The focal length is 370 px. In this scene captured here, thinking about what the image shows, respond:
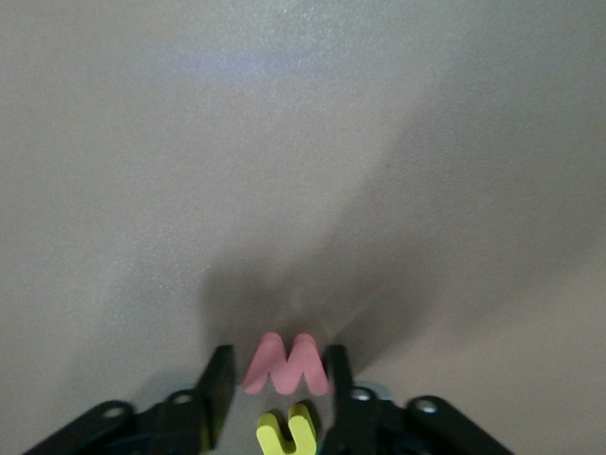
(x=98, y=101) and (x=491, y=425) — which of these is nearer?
(x=98, y=101)

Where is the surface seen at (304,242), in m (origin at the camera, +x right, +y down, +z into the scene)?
(0.000, 0.005, 0.149)

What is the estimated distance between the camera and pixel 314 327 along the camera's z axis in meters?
0.156

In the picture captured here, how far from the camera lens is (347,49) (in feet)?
0.444

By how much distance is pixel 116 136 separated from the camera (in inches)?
5.51

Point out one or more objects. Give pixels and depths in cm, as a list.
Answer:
- yellow letter [305, 436]: 15.7 cm

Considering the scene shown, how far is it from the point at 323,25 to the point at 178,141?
0.069 m

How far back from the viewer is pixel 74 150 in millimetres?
141

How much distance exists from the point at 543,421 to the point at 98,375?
0.661ft

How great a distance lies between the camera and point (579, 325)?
0.158 meters

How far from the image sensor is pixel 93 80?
0.446 ft

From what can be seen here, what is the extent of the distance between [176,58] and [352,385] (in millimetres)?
133

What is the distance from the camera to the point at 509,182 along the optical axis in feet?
0.478

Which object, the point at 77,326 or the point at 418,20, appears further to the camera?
the point at 77,326

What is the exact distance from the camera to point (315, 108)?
139 mm

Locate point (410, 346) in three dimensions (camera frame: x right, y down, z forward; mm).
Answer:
(46, 51, 159)

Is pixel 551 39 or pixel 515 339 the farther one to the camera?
pixel 515 339

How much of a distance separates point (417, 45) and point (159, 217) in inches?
4.68
